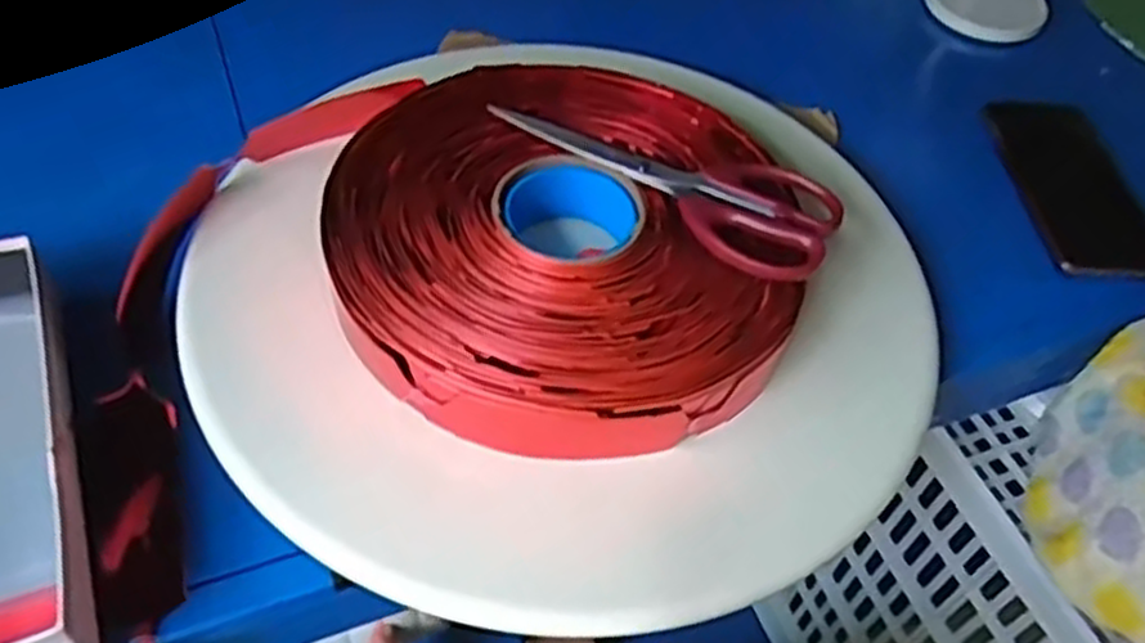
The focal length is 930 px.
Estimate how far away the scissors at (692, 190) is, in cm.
50.8
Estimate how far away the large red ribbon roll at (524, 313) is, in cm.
50.5
